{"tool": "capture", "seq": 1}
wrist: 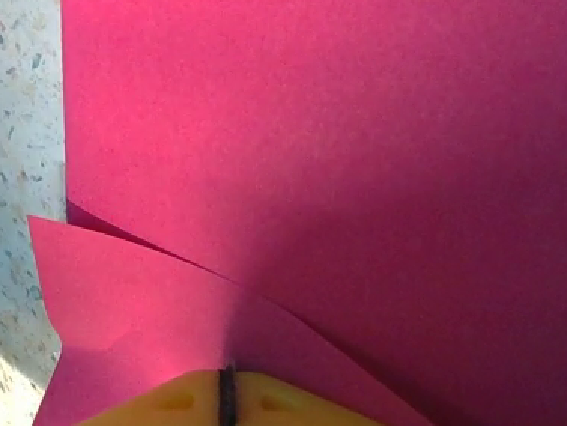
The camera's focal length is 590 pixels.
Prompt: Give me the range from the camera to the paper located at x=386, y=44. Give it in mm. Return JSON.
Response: {"estimate_mm": 65}

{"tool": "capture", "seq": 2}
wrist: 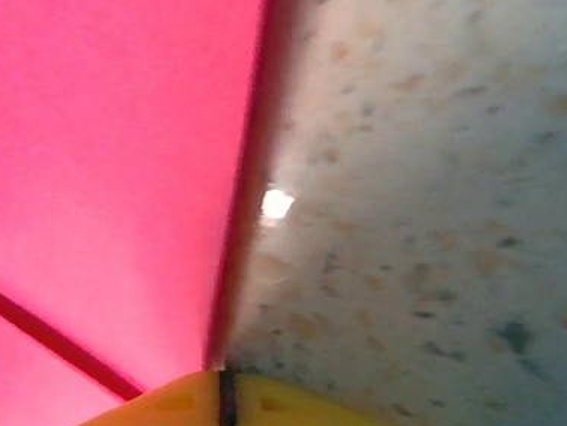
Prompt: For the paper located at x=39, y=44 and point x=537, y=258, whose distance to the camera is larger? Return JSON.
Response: {"estimate": "paper located at x=39, y=44"}

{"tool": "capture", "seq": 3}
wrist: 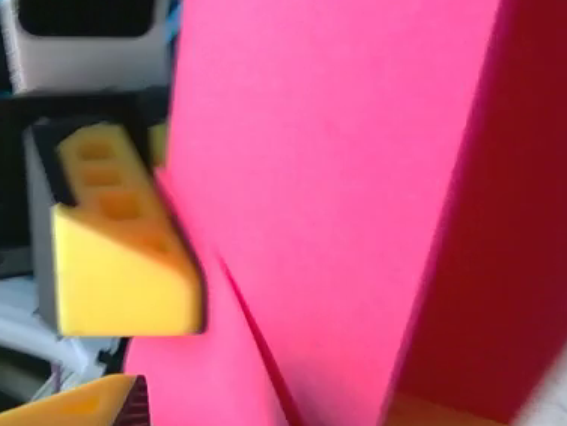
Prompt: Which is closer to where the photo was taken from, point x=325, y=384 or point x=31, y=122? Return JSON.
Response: {"estimate": "point x=325, y=384"}

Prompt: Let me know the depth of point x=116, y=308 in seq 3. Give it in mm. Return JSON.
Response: {"estimate_mm": 129}

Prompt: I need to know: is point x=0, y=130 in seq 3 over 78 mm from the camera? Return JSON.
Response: {"estimate": true}

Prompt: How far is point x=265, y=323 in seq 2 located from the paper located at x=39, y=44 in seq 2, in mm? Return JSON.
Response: {"estimate_mm": 52}

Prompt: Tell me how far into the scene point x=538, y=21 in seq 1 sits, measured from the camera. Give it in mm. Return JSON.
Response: {"estimate_mm": 56}

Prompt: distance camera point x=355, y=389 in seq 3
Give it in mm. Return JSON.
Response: {"estimate_mm": 73}

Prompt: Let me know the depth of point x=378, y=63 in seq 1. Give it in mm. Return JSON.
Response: {"estimate_mm": 66}

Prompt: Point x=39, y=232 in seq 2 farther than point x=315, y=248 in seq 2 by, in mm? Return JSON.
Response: {"estimate_mm": 28}

